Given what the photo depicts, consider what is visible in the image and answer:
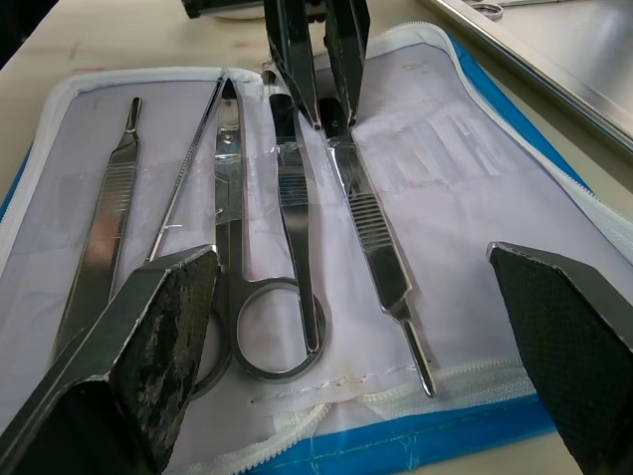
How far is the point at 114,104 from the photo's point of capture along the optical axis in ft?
0.51

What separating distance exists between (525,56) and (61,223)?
19.0cm

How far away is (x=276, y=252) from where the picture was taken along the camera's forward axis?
113 millimetres

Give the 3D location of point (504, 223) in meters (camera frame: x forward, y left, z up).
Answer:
(0.113, -0.055, 0.004)

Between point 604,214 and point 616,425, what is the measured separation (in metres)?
0.07

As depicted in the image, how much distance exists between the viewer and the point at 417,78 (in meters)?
0.16

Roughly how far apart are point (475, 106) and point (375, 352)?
0.11m

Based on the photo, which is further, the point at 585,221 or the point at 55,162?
the point at 55,162

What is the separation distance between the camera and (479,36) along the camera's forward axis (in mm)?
188

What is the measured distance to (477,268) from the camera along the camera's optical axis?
0.10 m

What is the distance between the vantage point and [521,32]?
195 millimetres

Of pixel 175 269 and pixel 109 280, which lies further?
pixel 109 280

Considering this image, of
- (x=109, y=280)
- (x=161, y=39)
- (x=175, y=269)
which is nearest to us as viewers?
(x=175, y=269)

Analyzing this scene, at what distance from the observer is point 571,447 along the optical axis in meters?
0.07

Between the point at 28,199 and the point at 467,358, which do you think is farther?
the point at 28,199

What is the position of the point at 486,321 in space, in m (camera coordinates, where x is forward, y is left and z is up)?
(0.096, -0.042, -0.021)

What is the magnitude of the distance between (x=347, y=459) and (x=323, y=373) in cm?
1.8

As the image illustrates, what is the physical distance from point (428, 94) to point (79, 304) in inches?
5.55

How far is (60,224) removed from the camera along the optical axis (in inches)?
4.54

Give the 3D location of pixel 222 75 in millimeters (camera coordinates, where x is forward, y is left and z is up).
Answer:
(168, 41, 70)

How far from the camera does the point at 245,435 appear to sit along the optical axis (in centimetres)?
8.2

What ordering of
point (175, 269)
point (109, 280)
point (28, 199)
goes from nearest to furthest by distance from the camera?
1. point (175, 269)
2. point (109, 280)
3. point (28, 199)

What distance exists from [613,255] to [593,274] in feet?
0.14
